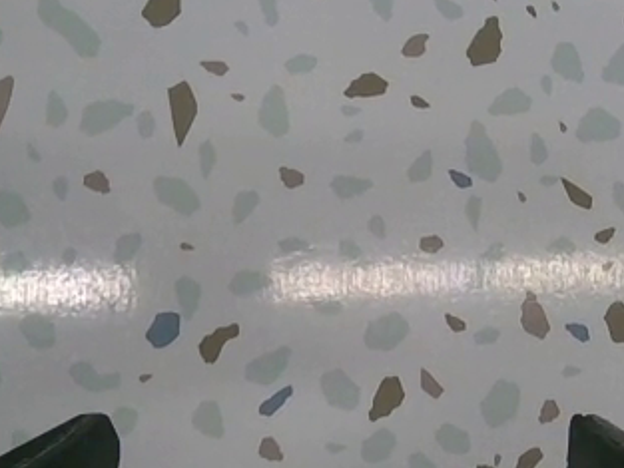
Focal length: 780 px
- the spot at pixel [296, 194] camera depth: 332 mm.
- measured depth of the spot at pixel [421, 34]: 348 mm.
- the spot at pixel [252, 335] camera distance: 321 mm.
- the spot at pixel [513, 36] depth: 351 mm.
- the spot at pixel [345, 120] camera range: 339 mm.
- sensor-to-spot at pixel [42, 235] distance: 321 mm.
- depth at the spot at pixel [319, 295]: 326 mm.
